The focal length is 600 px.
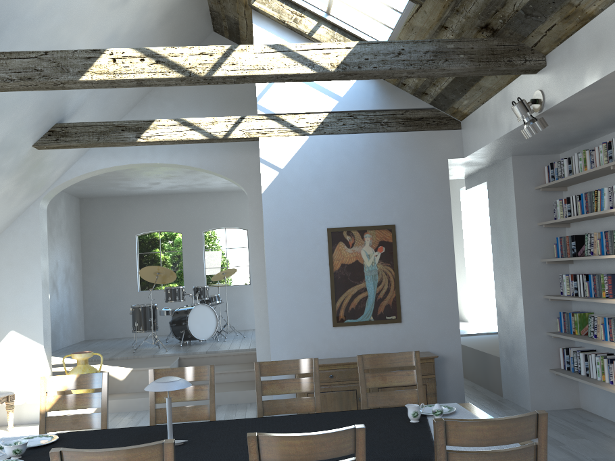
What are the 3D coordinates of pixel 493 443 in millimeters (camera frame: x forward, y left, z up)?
(2365, -736, -844)

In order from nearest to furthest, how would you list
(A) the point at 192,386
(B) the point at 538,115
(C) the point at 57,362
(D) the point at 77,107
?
(A) the point at 192,386
(B) the point at 538,115
(D) the point at 77,107
(C) the point at 57,362

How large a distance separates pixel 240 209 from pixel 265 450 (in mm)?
10594

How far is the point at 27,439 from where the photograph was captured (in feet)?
11.3

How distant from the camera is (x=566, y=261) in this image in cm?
644

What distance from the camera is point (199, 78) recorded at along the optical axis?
4429mm

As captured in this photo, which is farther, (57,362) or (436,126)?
(57,362)

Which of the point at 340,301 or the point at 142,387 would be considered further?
the point at 142,387

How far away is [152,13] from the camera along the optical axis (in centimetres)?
609

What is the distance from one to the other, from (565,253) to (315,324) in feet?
8.88

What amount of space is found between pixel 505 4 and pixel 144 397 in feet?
20.0

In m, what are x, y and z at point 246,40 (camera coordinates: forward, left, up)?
(7.46, 0.76, 2.36)

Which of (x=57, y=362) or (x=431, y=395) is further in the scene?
(x=57, y=362)

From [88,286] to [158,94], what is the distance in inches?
243

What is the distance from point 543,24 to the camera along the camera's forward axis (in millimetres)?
4283

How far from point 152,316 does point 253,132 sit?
4.57m

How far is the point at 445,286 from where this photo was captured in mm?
6426

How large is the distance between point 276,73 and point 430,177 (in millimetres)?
2647

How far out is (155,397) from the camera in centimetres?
418

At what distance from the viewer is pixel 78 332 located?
1191 cm

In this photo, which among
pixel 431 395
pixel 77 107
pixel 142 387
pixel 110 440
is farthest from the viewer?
pixel 142 387

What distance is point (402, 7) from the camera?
558 cm

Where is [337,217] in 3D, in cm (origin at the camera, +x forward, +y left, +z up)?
(640, -32, 14)
